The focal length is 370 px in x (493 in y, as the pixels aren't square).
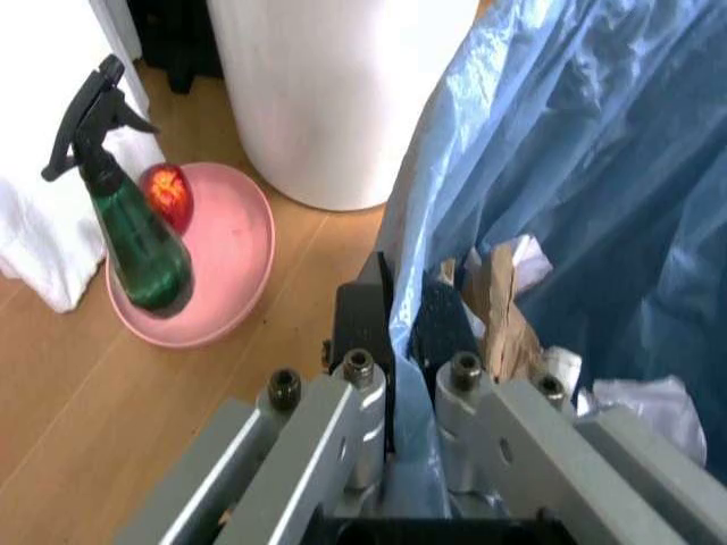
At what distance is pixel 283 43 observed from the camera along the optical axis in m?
0.379

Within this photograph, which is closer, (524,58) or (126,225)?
(524,58)

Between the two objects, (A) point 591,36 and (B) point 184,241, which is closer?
(A) point 591,36

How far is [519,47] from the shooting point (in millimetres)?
125

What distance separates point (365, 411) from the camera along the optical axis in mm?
90

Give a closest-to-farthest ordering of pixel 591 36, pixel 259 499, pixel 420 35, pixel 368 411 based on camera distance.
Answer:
pixel 259 499
pixel 368 411
pixel 591 36
pixel 420 35

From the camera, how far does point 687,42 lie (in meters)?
0.152

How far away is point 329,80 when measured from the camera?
15.62 inches

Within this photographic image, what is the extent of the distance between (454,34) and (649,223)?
0.277 m

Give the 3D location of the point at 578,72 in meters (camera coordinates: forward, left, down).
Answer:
(0.162, -0.096, -0.067)

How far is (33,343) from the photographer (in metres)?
0.440

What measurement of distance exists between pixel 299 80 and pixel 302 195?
152 millimetres

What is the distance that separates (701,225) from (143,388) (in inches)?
20.22

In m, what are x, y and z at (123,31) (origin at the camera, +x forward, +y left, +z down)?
(0.564, 0.372, -0.283)

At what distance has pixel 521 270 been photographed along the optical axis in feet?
0.739

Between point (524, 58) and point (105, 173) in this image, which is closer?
point (524, 58)

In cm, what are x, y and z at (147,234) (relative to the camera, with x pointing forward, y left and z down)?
(38.9, 23.0, -3.2)

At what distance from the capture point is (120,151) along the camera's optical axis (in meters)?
0.428

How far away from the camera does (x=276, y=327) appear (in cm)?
47.9

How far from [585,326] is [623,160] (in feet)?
0.294

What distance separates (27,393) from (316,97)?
0.420 metres

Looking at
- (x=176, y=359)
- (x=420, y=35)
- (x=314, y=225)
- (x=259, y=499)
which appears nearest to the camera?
(x=259, y=499)
